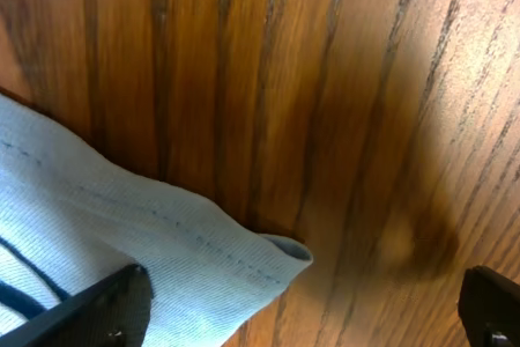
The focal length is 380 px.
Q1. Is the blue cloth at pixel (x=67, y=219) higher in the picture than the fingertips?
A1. Yes.

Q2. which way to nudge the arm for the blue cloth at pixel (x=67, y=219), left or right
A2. For the blue cloth at pixel (x=67, y=219), it's left.

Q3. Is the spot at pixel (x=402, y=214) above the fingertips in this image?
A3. Yes.

